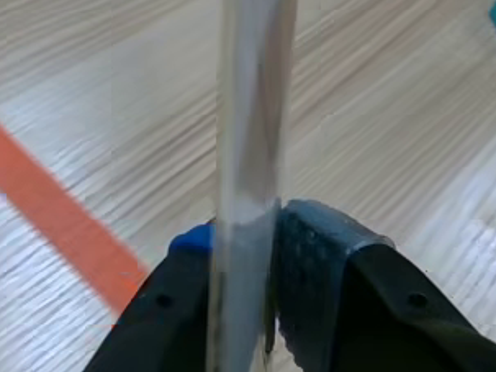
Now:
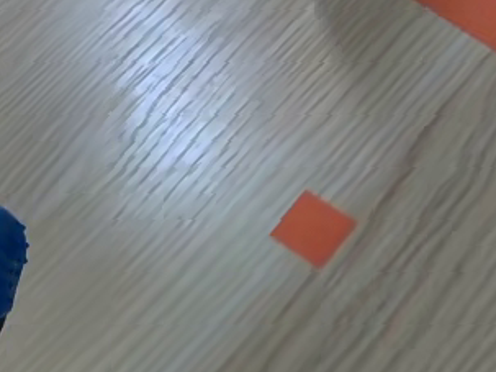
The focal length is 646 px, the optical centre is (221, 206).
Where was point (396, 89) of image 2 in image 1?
out of view
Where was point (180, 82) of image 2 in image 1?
out of view
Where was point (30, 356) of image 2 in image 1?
out of view
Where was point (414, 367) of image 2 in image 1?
out of view
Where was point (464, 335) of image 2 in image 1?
out of view
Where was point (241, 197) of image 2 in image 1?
out of view
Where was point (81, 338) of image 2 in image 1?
out of view
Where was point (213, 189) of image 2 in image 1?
out of view
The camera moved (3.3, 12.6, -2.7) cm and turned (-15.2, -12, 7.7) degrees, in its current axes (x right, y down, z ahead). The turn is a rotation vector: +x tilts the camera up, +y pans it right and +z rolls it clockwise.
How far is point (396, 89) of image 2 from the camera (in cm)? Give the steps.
In image 1: out of view, so can't triangulate
Estimated depth: about 21.8 cm
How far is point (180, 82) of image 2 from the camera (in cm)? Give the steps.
In image 1: out of view, so can't triangulate
Estimated depth: about 22.4 cm
